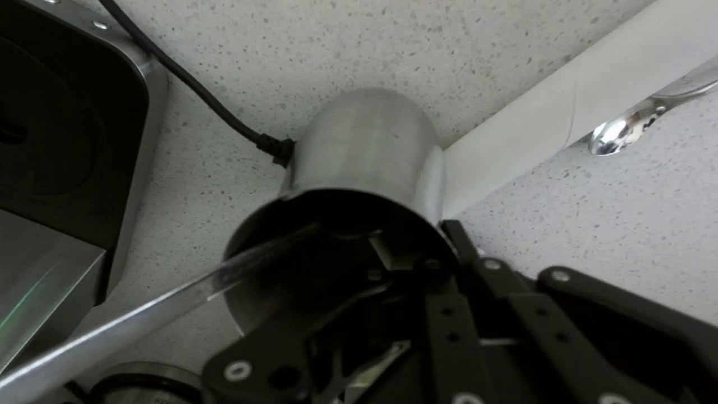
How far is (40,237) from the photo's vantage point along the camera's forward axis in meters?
0.32

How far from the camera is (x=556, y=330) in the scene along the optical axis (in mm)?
90

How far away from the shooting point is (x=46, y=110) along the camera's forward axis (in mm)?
263

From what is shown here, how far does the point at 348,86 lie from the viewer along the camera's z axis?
279 mm

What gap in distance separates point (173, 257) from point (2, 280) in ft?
0.40

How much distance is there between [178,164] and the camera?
325 mm

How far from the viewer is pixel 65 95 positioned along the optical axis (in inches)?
10.08

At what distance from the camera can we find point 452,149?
0.941 ft

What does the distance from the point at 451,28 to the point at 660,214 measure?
0.734 feet

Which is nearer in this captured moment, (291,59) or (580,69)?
(580,69)

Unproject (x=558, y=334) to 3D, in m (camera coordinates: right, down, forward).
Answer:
(0.043, 0.028, 0.089)

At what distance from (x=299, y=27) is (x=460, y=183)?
147mm

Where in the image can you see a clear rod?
[168,308]

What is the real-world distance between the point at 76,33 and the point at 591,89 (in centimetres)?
29.3

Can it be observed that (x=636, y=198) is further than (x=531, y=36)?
Yes

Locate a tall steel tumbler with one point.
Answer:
[368, 145]

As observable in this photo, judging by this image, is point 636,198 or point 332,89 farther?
point 636,198

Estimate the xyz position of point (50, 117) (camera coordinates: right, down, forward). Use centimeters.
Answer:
(-20.1, -5.6, 26.6)

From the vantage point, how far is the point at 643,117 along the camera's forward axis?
0.26 metres
